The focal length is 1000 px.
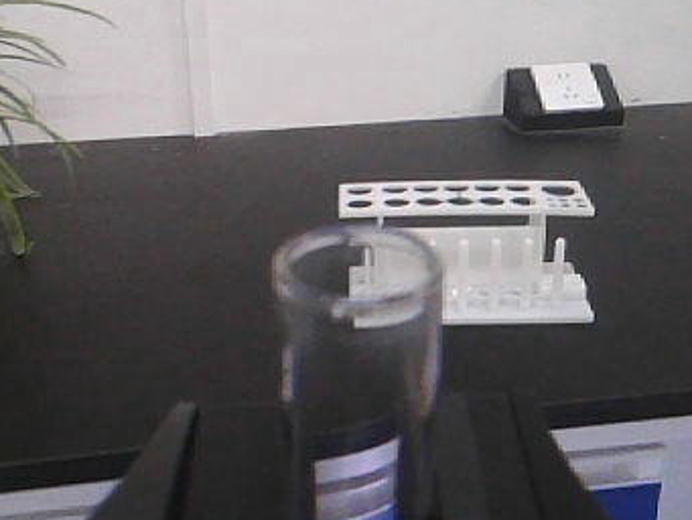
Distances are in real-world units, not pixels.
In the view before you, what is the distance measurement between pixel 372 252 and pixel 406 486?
24 mm

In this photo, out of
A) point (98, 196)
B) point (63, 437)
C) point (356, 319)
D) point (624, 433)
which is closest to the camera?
point (356, 319)

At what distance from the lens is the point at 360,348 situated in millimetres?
92

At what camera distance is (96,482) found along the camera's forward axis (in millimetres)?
709

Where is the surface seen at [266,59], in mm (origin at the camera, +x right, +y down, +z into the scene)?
(-107, -272, 1347)

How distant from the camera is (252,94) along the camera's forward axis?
1362 millimetres

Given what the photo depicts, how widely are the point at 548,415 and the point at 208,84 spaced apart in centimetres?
76.7

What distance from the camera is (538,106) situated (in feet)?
4.450

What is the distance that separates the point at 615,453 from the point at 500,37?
0.743m

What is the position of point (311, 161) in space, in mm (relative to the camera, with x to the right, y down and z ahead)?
(-43, -125, 1258)

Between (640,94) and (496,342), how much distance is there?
0.762 metres

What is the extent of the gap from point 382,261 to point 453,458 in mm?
21

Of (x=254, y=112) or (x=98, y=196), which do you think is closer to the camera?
(x=98, y=196)

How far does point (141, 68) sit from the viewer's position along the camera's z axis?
1321 millimetres

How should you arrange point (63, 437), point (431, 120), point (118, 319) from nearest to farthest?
1. point (63, 437)
2. point (118, 319)
3. point (431, 120)

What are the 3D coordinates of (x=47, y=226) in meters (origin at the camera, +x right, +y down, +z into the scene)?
(-0.319, -0.036, 1.071)

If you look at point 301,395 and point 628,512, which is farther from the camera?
point 628,512

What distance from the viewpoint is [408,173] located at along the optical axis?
120.6cm

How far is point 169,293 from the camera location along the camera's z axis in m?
0.923

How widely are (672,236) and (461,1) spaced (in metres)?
0.501

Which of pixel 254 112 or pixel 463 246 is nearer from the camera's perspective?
pixel 463 246

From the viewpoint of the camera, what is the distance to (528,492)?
0.321ft

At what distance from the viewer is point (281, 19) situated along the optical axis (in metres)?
1.327
